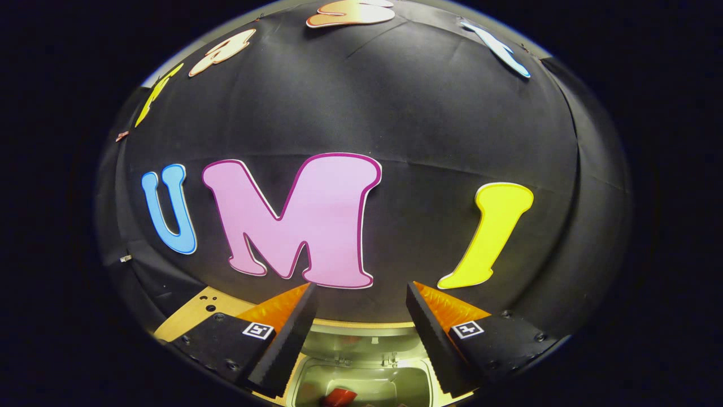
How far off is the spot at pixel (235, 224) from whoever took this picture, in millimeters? It's about 300mm away.
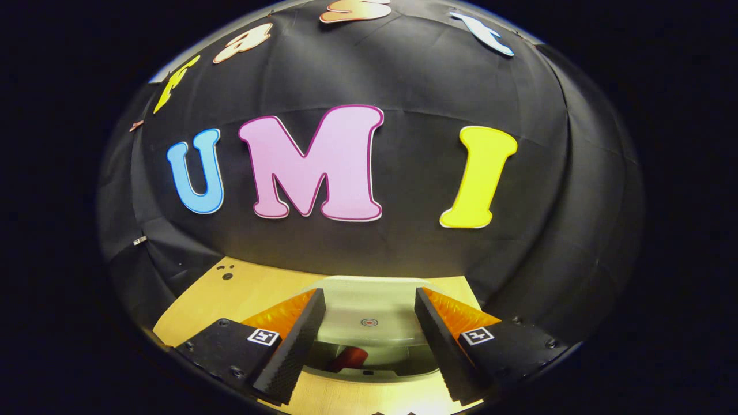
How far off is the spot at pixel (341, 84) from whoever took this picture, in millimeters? It's about 287mm away.
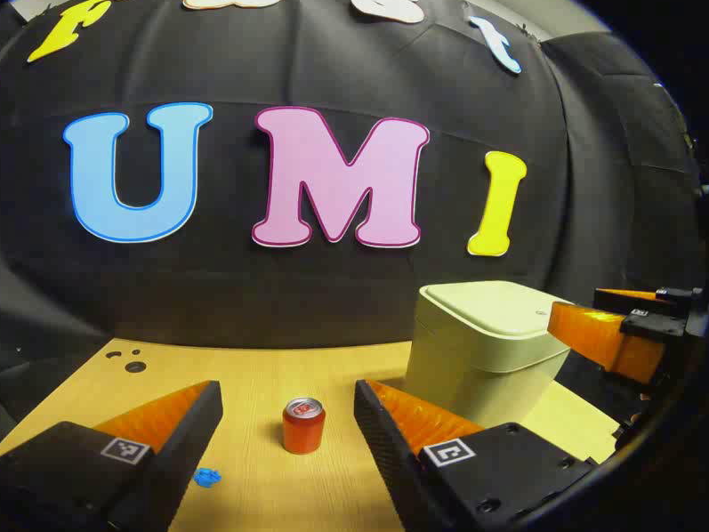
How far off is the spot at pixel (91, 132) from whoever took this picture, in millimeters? It's about 321mm away.
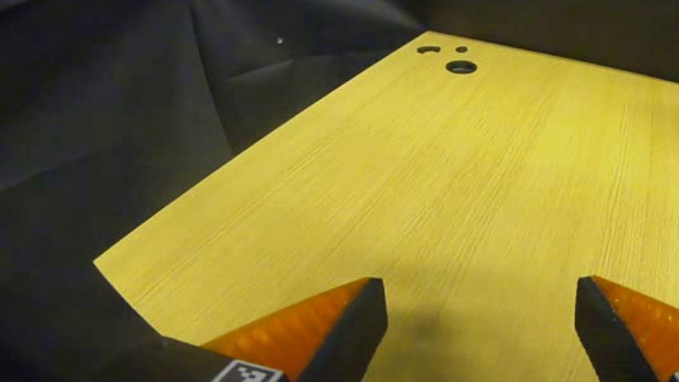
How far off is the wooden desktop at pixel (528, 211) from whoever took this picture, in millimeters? It's about 382mm away.
